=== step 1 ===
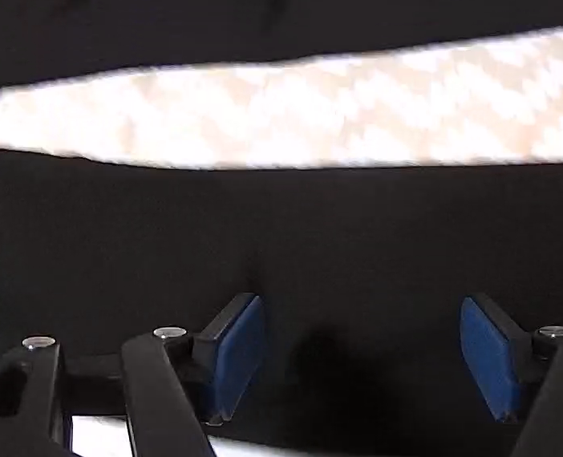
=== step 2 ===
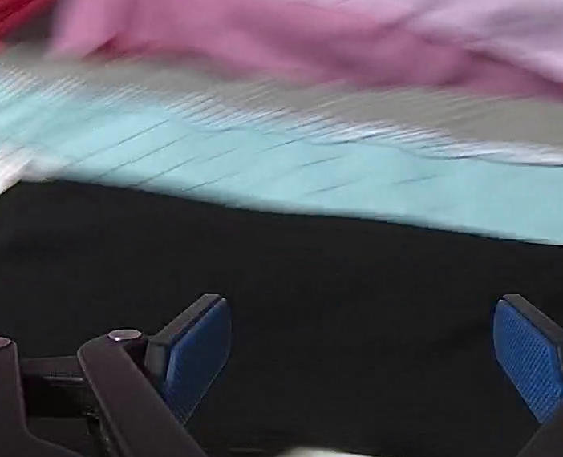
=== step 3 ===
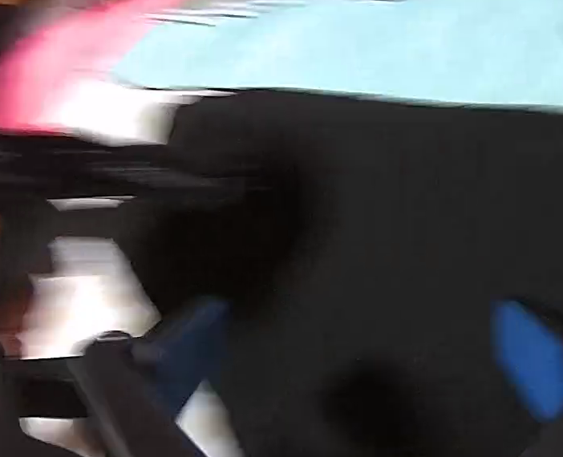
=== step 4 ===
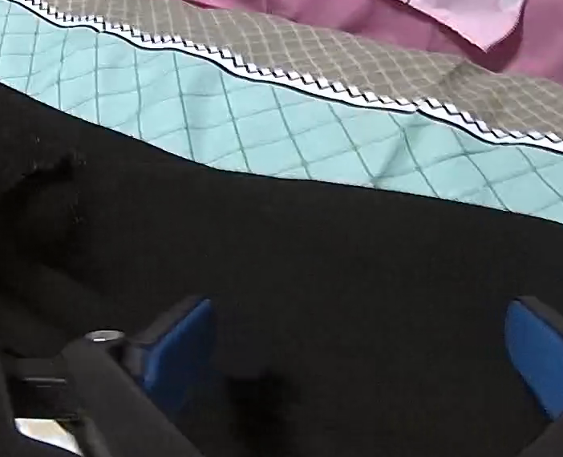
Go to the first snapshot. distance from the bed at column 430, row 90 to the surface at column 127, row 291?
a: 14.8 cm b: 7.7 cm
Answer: a
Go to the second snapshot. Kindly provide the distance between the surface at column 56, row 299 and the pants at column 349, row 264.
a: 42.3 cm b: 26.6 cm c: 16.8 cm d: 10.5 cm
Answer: c
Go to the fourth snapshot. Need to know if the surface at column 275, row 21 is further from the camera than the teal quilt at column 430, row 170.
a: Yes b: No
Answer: a
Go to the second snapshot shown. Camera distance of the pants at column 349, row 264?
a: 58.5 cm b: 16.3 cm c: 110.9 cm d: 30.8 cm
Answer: d
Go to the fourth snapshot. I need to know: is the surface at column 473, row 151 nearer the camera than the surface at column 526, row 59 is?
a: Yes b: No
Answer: a
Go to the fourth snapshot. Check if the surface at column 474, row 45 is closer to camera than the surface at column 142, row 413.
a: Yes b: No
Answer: b
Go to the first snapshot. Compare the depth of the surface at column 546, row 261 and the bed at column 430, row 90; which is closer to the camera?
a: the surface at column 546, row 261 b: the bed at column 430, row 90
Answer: a
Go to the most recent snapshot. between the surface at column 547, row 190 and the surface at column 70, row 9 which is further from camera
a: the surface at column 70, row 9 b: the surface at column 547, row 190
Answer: a
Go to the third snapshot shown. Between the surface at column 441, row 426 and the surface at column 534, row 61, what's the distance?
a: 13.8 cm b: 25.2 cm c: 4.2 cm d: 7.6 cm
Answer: a
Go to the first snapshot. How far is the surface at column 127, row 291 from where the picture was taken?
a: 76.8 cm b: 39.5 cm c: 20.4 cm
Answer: c
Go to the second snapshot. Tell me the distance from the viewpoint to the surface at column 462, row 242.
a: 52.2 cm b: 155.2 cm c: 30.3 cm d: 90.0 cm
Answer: c
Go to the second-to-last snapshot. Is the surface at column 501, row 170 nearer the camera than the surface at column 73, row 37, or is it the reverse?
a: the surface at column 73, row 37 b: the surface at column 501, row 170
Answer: b
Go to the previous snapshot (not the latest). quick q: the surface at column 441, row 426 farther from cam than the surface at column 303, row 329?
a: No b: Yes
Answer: a
